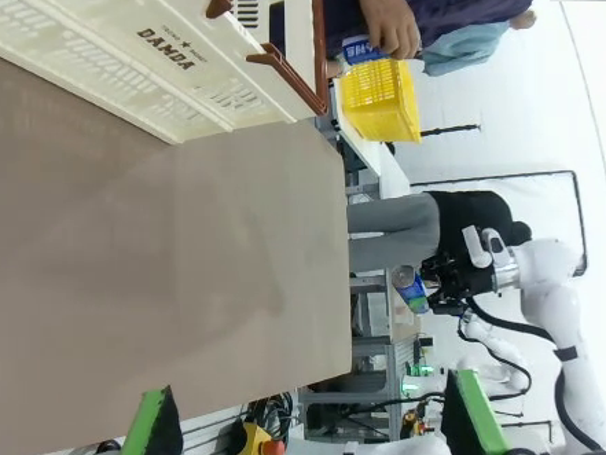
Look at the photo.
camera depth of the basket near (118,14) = 13.3 inches.
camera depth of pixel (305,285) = 40.0 inches.
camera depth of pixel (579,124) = 174.3 inches.
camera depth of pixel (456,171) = 192.0 inches.
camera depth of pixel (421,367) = 123.9 inches.
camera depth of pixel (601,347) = 156.7 inches.
